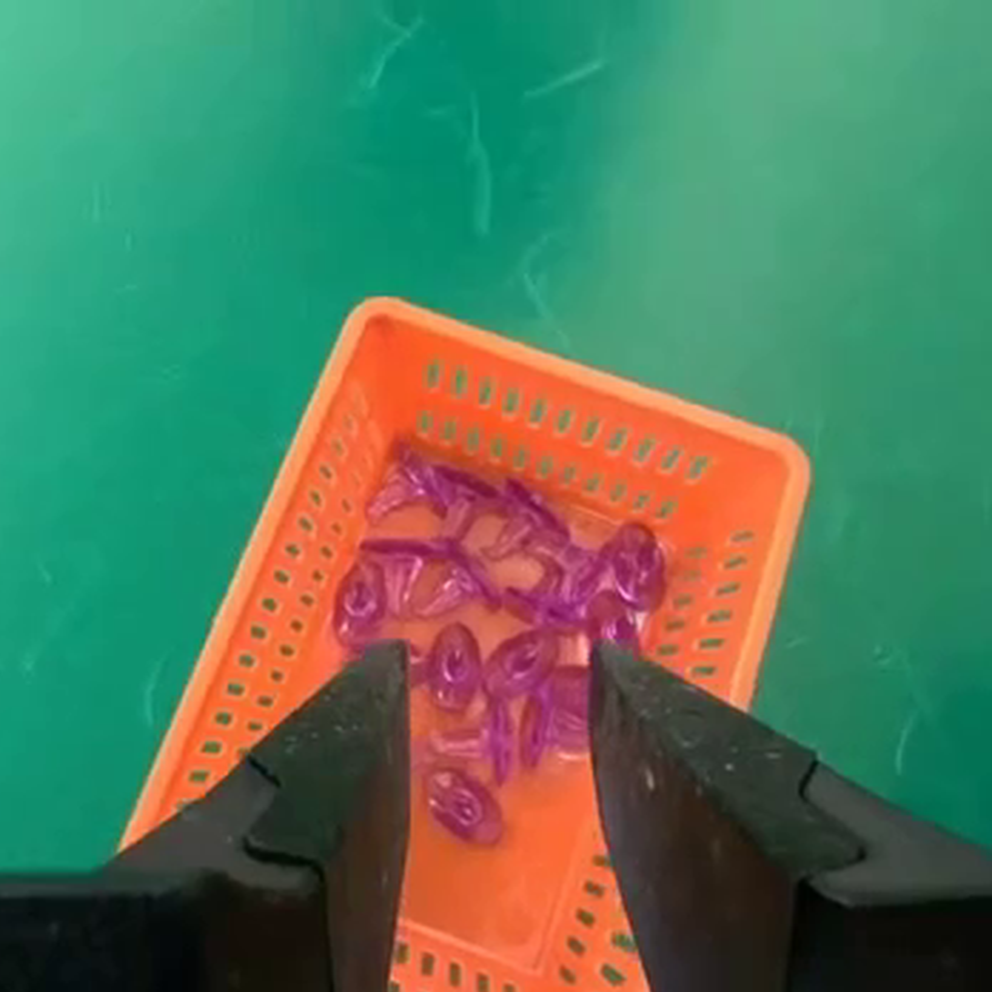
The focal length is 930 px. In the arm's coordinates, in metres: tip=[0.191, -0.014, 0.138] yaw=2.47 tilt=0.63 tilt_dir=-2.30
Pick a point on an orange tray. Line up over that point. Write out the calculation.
Orange tray: pixel (514, 953)
Where the gripper would land: (437, 739)
Offset right in the picture ~ 0.020 m
Offset up in the picture ~ -0.053 m
Picture right, in the arm's axes = (cos(yaw), sin(yaw)) = (cos(2.47), sin(2.47)) = (-0.783, 0.622)
Picture up, in the arm's axes = (-sin(yaw), cos(yaw)) = (-0.622, -0.783)
Move = offset right * picture right + offset up * picture up = 0.020 * (-0.783, 0.622) + (-0.053) * (-0.622, -0.783) = (0.017, 0.054) m
Goal = tip + move = (0.191, -0.014) + (0.017, 0.054) = (0.208, 0.040) m
Length of the move = sqrt(0.017**2 + 0.054**2) = 0.057 m
Lined up before moving (within 0.02 m)? 0.057 >= 0.02, so no
